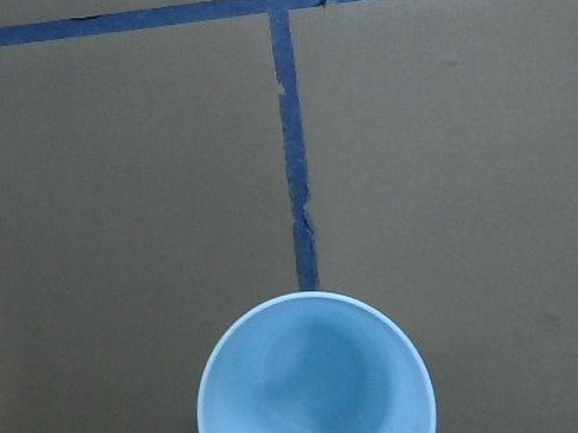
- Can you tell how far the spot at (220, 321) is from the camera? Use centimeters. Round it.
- The depth is 30 centimeters.
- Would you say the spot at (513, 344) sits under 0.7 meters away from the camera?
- Yes.
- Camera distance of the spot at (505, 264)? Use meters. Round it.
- The spot at (505, 264) sits about 0.30 meters away.
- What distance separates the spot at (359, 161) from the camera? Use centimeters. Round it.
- I'd say 30 centimeters.
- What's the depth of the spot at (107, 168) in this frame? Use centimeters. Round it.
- I'd say 31 centimeters.
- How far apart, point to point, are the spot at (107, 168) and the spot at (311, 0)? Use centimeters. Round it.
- Roughly 13 centimeters.
